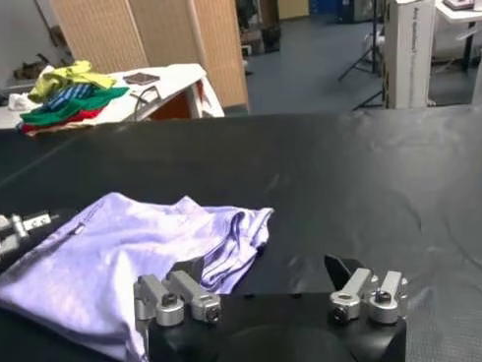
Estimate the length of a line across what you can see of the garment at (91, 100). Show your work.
Actual size ≈ 32.2 cm
Endpoints: (25, 122), (128, 89)
Apparent size = √((128 − 25)² + (122 − 89)²) = 108 px
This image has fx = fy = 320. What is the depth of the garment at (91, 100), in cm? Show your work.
Distance from the camera = focal length × actual size ÷ apparent size = 320 × 32.2 ÷ 108 = 95.4 cm
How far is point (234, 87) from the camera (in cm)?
280.9
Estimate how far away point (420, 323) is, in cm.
26.4
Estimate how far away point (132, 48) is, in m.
2.365
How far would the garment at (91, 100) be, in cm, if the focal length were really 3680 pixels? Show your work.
Distance from the camera = focal length × actual size ÷ apparent size = 3680 × 32.2 ÷ 108 = 1097.2 cm
